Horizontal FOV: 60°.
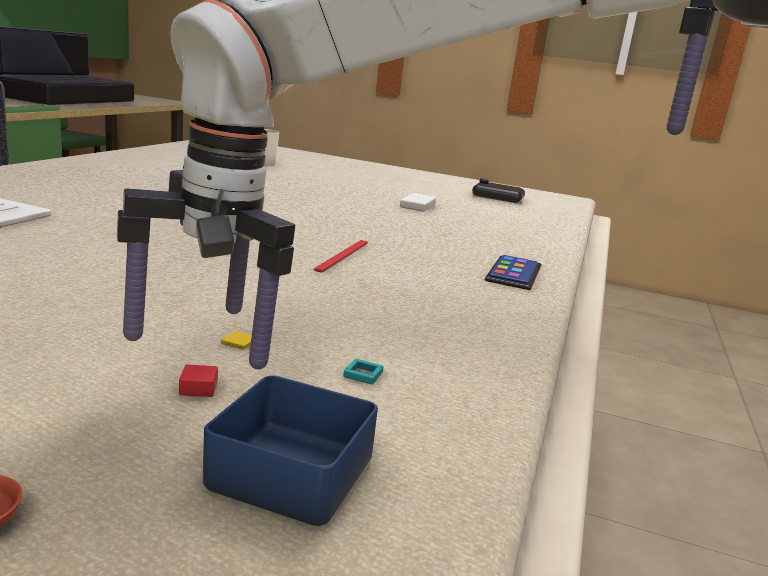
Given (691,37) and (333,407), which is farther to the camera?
(691,37)

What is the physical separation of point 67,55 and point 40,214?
249.2 centimetres

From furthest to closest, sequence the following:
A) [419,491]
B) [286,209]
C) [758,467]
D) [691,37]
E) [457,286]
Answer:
1. [758,467]
2. [286,209]
3. [457,286]
4. [691,37]
5. [419,491]

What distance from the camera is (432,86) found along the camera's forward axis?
3744 mm

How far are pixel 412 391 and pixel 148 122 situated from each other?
4223 mm

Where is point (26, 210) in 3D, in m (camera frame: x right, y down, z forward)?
(-0.593, -0.129, 1.106)

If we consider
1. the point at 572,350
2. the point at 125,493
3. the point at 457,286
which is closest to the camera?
the point at 125,493

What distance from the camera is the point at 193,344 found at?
73.3 centimetres

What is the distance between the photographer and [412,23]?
45.3cm

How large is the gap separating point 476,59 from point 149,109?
1.729 metres

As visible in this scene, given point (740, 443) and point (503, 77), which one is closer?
point (740, 443)

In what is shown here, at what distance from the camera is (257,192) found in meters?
0.558

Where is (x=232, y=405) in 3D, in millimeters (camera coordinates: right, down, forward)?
(-119, 92, 523)

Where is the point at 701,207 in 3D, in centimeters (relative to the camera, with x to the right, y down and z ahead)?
(165.2, -41.9, 347.0)

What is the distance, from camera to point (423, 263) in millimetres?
1117

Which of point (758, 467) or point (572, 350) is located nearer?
point (572, 350)

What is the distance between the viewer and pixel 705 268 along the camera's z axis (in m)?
3.547

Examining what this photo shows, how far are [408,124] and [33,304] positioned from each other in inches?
128.31

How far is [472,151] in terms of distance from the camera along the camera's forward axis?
3.773 m

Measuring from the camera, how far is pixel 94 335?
0.726 metres

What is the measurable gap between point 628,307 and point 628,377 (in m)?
0.886

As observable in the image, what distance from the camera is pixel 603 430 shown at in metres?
2.171

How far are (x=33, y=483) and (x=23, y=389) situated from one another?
0.485 feet
